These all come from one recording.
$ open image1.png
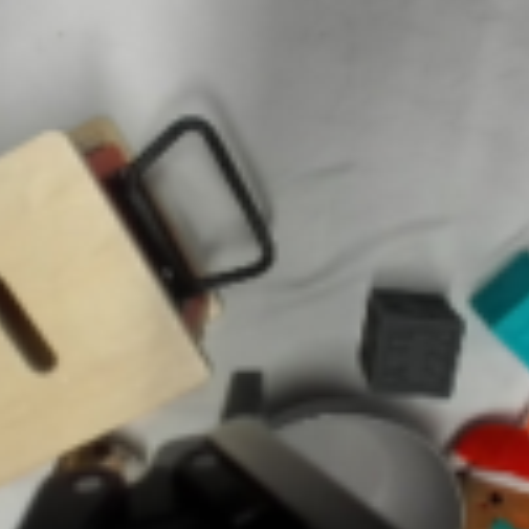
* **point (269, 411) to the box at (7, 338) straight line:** 8.2 inches.
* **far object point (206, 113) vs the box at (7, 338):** Point (206, 113).
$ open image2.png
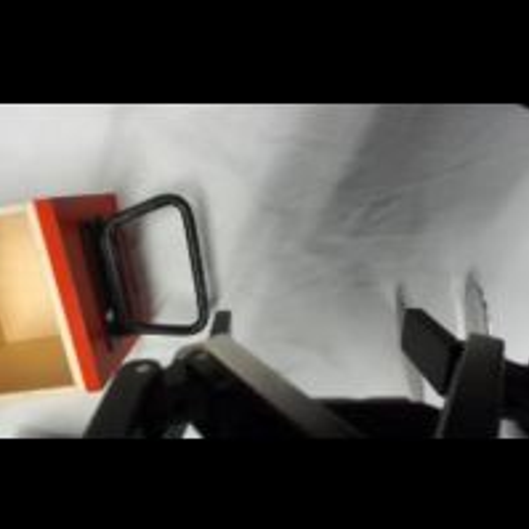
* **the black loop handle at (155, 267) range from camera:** 10.1 inches.
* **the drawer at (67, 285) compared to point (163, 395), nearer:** Point (163, 395).
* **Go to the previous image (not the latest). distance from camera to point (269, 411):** 19.0 inches.
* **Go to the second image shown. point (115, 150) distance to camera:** 9.3 inches.
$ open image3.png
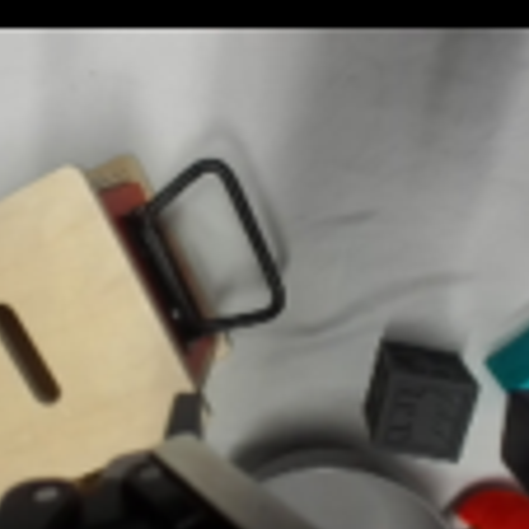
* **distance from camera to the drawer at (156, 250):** 13.1 inches.
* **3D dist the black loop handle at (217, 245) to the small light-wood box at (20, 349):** 5.7 inches.
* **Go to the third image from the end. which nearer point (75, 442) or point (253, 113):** Point (75, 442).
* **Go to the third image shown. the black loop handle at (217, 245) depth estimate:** 15.5 inches.
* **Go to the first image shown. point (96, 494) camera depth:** 3.9 inches.
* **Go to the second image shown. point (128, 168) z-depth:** 9.4 inches.
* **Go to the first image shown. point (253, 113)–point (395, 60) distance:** 3.8 inches.
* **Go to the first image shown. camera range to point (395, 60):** 16.2 inches.
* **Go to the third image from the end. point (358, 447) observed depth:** 19.2 inches.
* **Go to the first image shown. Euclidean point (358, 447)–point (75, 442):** 8.8 inches.
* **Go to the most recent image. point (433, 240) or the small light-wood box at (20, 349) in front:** The small light-wood box at (20, 349).
